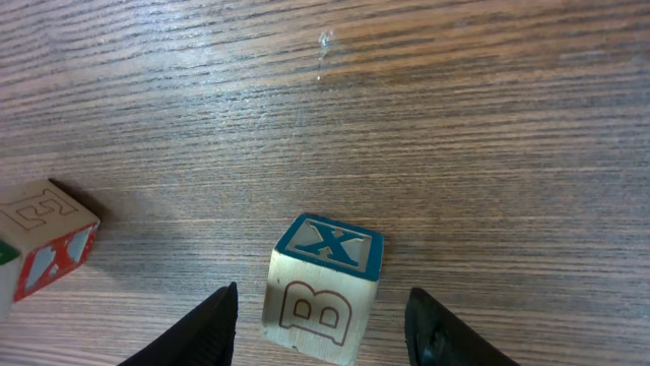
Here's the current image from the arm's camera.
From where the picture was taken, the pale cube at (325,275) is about 9 centimetres away.
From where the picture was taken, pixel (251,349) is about 14 centimetres away.
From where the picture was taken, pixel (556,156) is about 9 centimetres away.
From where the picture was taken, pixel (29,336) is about 17 centimetres away.
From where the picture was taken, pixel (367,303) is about 9 centimetres away.
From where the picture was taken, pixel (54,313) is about 16 centimetres away.
